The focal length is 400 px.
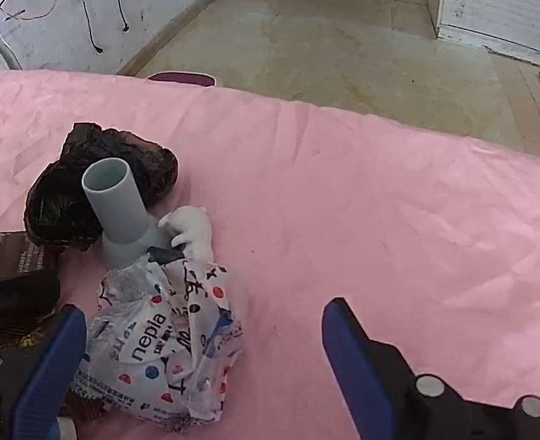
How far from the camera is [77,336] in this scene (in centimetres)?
9.9

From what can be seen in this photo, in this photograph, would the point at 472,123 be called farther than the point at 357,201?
Yes

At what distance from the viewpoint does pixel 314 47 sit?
6.188ft

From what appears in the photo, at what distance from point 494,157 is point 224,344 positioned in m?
0.184

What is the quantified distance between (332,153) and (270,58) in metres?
1.777

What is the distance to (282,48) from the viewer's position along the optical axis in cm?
188.0

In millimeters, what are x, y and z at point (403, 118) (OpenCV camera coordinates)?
(550, -399, 1494)

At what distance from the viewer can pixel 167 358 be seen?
114 mm

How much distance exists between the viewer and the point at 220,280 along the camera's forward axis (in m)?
0.130

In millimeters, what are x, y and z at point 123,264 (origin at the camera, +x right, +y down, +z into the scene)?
(-61, 19, 157)

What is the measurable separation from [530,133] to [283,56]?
48.41 inches

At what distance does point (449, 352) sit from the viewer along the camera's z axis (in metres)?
0.136

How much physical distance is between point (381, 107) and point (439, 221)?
1489mm

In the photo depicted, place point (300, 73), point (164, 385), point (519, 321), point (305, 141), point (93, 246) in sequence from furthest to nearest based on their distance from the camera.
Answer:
point (300, 73)
point (305, 141)
point (93, 246)
point (519, 321)
point (164, 385)

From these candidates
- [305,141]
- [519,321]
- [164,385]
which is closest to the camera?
[164,385]

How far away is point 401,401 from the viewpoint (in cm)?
7.6

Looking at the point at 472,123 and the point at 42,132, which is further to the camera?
the point at 472,123

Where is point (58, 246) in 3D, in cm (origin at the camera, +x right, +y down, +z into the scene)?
(-9.1, 1.2, 15.4)

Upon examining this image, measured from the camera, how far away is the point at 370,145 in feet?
0.686

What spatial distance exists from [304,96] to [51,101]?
56.97 inches

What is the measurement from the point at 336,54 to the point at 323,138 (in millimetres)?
1823

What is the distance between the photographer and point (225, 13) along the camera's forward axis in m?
2.219

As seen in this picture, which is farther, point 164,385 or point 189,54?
point 189,54
